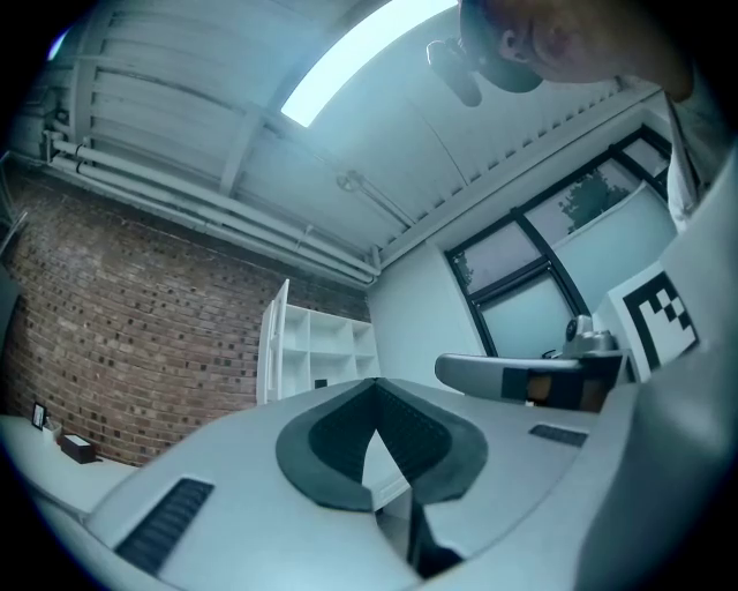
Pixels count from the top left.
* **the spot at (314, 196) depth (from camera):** 58.9 in.
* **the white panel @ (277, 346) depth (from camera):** 30.8 in.
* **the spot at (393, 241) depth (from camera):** 83.0 in.
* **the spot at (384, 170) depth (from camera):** 53.9 in.
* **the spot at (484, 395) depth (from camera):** 3.6 in.
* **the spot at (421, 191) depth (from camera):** 62.3 in.
